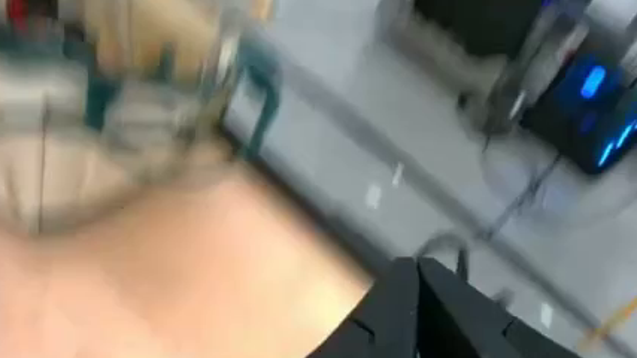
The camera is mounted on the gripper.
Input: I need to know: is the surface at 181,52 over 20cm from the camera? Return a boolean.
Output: true
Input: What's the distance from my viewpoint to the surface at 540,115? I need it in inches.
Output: 87.0in
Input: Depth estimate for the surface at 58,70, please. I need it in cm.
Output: 29.8cm
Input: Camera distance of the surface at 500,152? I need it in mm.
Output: 2090mm
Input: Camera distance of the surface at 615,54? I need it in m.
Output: 2.000m
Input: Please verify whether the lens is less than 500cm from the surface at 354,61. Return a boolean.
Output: true
